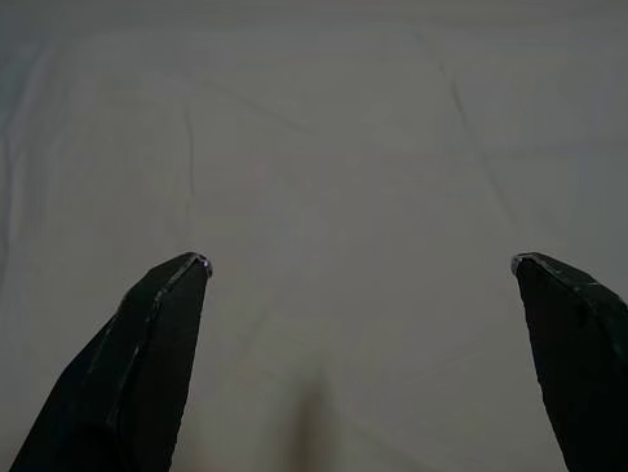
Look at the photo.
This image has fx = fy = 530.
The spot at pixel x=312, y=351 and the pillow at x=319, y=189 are 9.9 centimetres apart.
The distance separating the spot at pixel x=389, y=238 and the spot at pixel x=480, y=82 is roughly 15.7 centimetres.
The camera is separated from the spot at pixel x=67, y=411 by 6.7 centimetres.
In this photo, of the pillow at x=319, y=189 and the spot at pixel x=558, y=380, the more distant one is the pillow at x=319, y=189.
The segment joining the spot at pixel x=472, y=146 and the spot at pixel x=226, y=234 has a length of 16.4 centimetres.
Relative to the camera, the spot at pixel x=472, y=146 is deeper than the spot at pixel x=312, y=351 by 7.4 centimetres.
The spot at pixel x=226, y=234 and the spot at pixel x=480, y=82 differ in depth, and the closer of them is the spot at pixel x=226, y=234.
